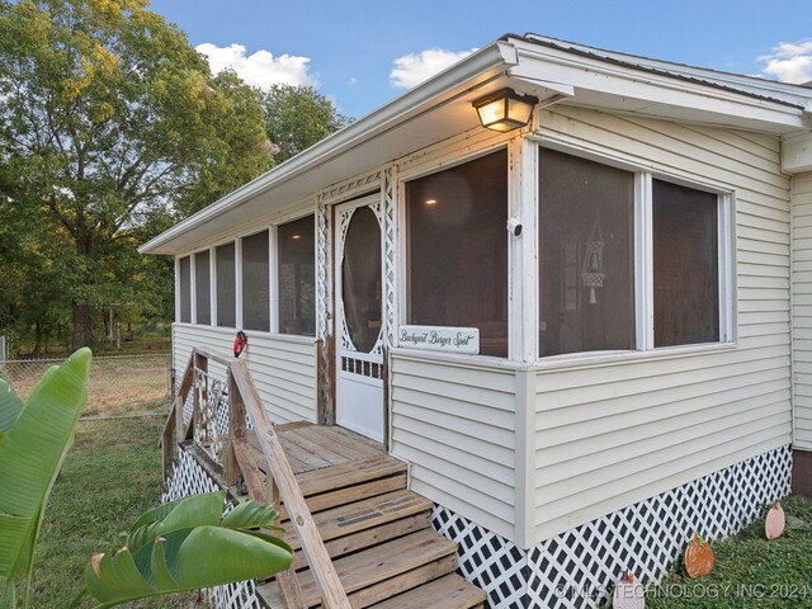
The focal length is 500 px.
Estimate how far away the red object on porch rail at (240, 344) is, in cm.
645.1
